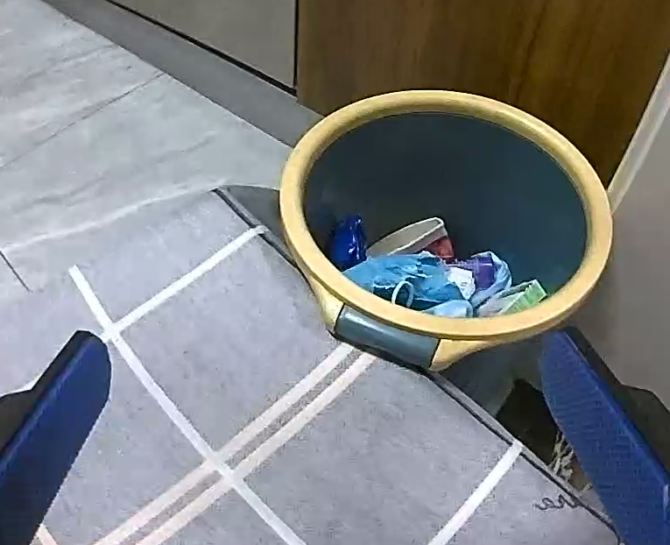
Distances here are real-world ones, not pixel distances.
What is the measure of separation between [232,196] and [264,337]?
0.451 ft

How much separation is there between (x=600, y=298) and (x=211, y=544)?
387mm

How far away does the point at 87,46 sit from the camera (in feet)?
3.289

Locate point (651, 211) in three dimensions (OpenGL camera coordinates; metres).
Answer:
(0.251, 0.040, -0.373)

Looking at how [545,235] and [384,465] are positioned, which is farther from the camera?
[545,235]

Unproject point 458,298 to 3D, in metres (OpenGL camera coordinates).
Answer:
(0.107, -0.024, -0.463)

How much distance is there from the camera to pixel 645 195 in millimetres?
369

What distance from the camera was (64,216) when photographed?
0.711 meters

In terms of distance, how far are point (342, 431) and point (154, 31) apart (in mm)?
840

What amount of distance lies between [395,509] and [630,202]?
289 millimetres

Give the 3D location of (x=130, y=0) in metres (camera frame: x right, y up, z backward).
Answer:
(-0.383, 0.494, -0.854)

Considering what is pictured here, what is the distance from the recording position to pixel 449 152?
511mm

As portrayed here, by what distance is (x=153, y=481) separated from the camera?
294mm

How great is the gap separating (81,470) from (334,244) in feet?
0.994

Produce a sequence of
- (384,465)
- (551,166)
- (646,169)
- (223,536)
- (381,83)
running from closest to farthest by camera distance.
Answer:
(223,536) < (384,465) < (646,169) < (551,166) < (381,83)

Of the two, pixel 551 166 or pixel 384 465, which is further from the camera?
pixel 551 166

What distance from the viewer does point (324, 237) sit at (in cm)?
49.1

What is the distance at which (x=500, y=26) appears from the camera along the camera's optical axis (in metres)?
0.473

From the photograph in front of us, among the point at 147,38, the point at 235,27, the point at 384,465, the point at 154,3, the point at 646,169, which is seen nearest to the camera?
the point at 384,465

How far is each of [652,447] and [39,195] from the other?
2.754ft

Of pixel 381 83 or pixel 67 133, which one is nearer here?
pixel 381 83

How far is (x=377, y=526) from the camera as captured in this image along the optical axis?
11.33 inches

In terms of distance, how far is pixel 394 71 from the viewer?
595mm
